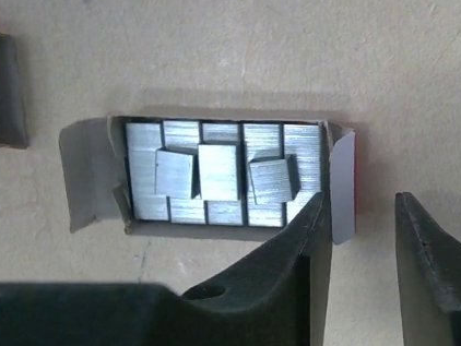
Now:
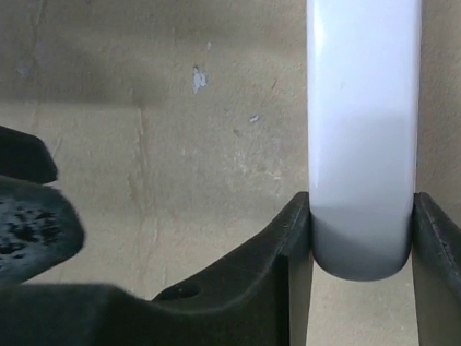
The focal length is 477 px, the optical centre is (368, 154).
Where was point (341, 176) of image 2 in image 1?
out of view
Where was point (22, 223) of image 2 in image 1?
moved
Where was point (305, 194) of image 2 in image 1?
on the gripper
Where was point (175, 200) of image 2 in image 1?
out of view
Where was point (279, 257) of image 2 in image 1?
on the gripper
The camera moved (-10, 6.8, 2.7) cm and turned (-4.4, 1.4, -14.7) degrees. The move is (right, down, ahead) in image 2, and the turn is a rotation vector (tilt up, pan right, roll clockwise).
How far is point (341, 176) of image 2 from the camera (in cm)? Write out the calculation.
Same point in image 1: out of view, so can't triangulate
Depth by eye ≈ 12.3 cm
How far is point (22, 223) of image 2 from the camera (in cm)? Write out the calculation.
Same point in image 1: it moved, so can't triangulate
Depth by eye ≈ 8.2 cm
